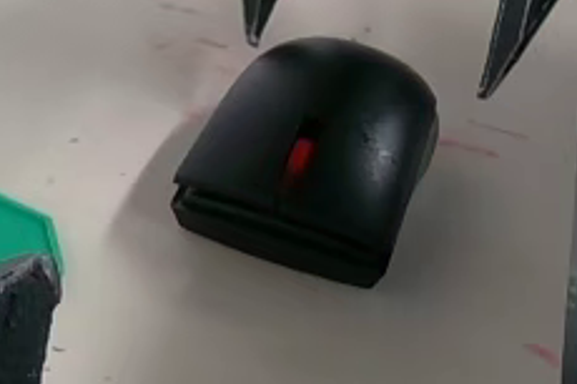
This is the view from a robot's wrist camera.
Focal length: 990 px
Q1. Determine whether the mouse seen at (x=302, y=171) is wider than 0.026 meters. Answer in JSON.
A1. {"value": true}

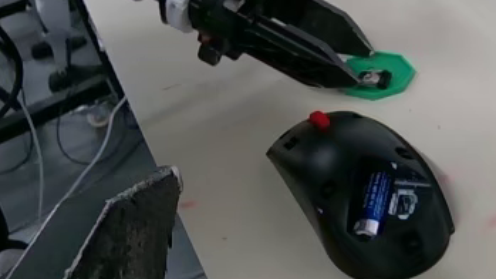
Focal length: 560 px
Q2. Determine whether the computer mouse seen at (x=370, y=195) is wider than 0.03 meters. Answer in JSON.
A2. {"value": true}

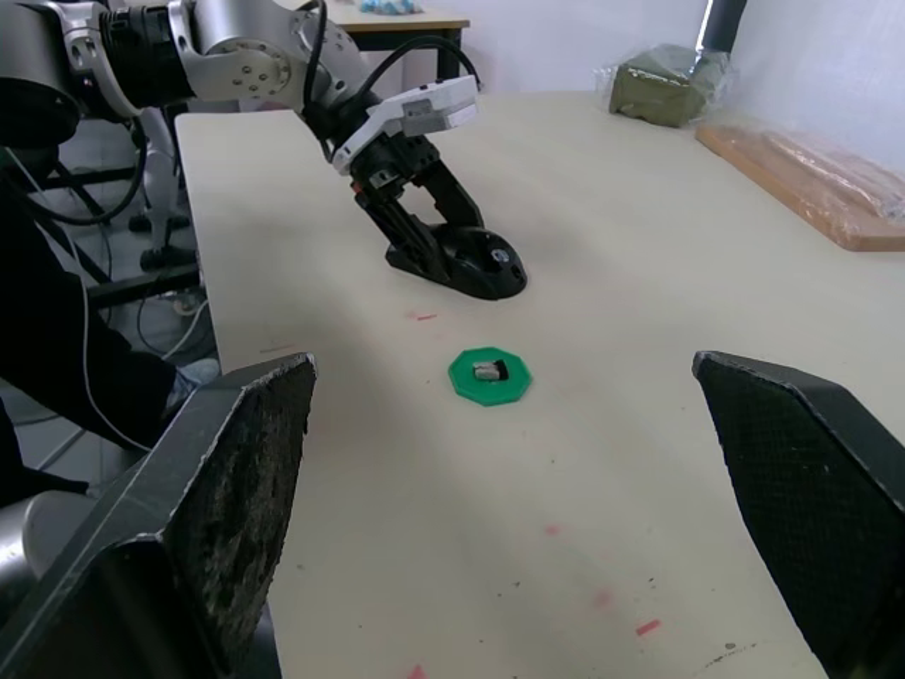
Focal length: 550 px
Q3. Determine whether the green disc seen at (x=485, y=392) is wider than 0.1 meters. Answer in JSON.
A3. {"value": false}

